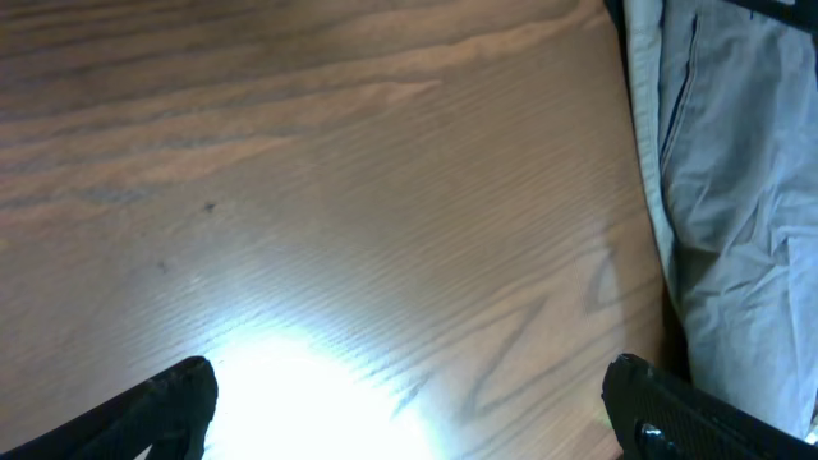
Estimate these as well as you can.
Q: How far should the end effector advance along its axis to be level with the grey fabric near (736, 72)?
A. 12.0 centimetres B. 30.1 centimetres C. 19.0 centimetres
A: B
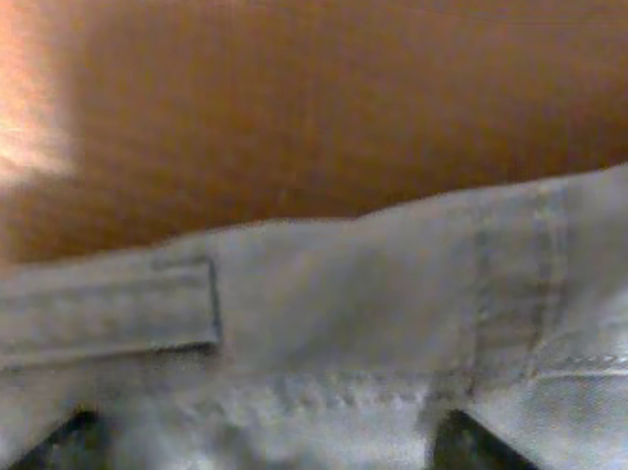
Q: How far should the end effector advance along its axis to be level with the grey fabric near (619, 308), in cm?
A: 1.5 centimetres
